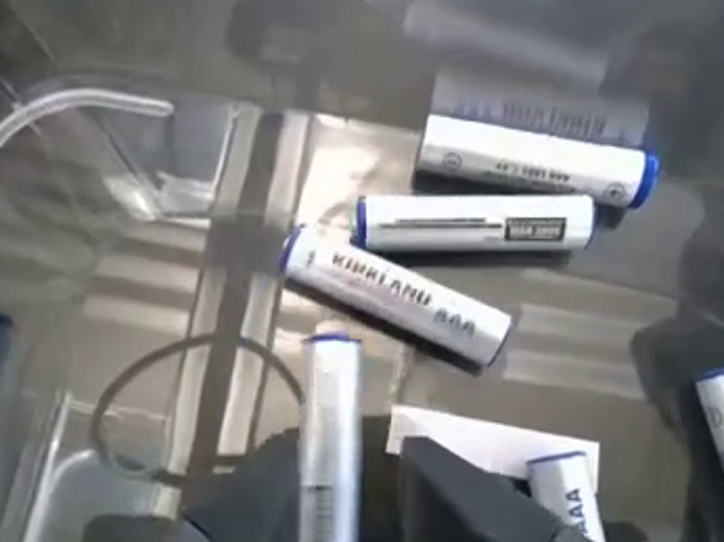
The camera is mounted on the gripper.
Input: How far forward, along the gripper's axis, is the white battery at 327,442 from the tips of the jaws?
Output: 13 mm.
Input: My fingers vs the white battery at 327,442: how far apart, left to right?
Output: Left by 3 mm.
